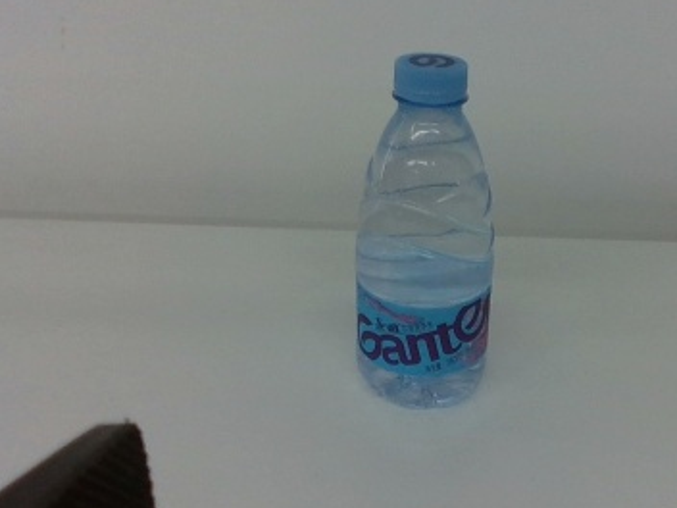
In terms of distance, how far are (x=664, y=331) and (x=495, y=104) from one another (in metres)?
0.21

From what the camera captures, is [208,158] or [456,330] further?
[208,158]

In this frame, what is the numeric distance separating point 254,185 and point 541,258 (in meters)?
0.23

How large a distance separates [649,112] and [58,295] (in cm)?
41.4

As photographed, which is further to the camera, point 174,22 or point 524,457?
point 174,22

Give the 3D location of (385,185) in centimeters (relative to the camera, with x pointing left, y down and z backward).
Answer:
(-2.1, -3.1, -39.0)

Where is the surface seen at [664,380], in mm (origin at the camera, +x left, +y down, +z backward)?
(-177, 69, -459)

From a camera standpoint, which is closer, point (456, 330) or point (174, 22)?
point (456, 330)

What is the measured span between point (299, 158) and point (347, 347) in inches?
8.22

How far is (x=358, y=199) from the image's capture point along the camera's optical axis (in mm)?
666

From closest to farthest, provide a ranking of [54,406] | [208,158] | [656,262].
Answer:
[54,406] → [656,262] → [208,158]

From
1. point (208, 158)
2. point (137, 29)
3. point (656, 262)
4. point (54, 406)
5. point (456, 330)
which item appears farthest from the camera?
point (208, 158)

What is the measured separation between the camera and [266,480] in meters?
0.40

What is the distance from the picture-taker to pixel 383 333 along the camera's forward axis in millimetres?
406

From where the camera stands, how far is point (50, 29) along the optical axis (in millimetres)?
624

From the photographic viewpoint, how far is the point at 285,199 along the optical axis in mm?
672

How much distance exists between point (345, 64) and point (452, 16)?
8.2 centimetres

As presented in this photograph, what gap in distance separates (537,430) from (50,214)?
432 millimetres

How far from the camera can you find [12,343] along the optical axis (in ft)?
1.61

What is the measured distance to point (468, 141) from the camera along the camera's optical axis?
39.1 centimetres

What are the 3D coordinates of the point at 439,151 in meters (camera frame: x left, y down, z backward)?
(-0.044, -0.045, -0.381)

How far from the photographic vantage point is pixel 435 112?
1.236ft

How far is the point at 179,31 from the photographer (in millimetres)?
616
